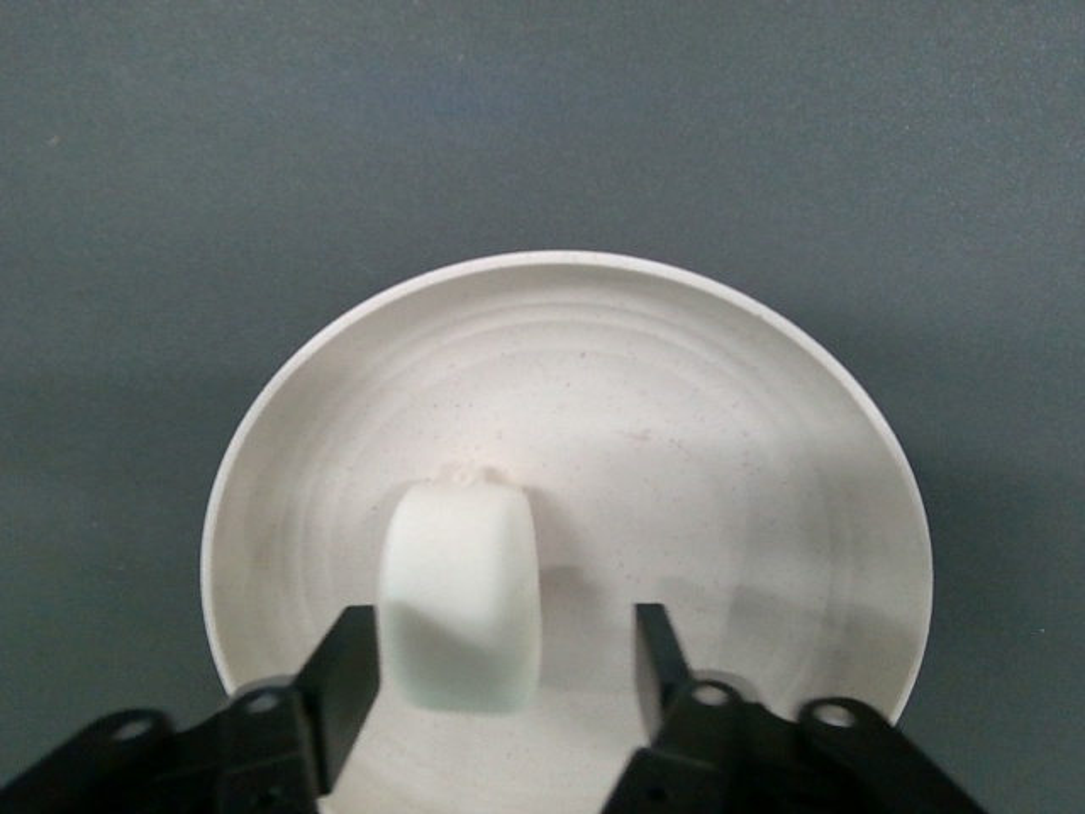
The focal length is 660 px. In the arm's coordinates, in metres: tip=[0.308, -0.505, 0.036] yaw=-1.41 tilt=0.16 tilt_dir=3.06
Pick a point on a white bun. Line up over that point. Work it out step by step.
White bun: pixel (461, 594)
Going straight down, the gripper lands at: (506, 662)
Error right in the picture: about -0.008 m
Error up in the picture: about 0.023 m
Picture right, in the arm's axes = (cos(yaw), sin(yaw)) = (cos(-1.41), sin(-1.41)) = (0.160, -0.987)
Picture up, in the arm's axes = (-sin(yaw), cos(yaw)) = (0.987, 0.160)
Move = error right * picture right + error up * picture up = -0.008 * (0.160, -0.987) + 0.023 * (0.987, 0.160) = (0.021, 0.012) m
New position = tip + move = (0.308, -0.505) + (0.021, 0.012) = (0.329, -0.493) m
Length of the move = sqrt(0.021^2 + 0.012^2) = 0.024 m
Lined up before moving (within 0.02 m)? 0.024 >= 0.02, so no
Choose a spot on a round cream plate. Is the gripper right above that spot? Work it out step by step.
Round cream plate: pixel (712, 441)
Going straight down, the gripper lands at: (506, 662)
Error right in the picture: about 0.057 m
Error up in the picture: about 0.045 m
Picture right, in the arm's axes = (cos(yaw), sin(yaw)) = (cos(-1.41), sin(-1.41)) = (0.160, -0.987)
Picture up, in the arm's axes = (-sin(yaw), cos(yaw)) = (0.987, 0.160)
Move = error right * picture right + error up * picture up = 0.057 * (0.160, -0.987) + 0.045 * (0.987, 0.160) = (0.054, -0.049) m
New position = tip + move = (0.308, -0.505) + (0.054, -0.049) = (0.362, -0.554) m
Length of the move = sqrt(0.054^2 + (-0.049)^2) = 0.073 m
Lined up (within 0.02 m)? 0.073 >= 0.02, so no
